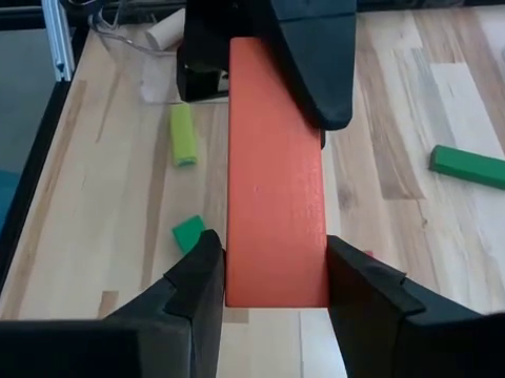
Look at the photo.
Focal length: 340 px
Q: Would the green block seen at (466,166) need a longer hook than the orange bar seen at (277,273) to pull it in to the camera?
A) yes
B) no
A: A
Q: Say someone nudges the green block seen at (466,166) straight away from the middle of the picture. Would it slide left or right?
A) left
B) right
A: B
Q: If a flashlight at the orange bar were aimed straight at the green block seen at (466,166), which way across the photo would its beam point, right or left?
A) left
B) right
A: B
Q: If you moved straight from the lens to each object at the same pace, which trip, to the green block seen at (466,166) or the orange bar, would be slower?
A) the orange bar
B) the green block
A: B
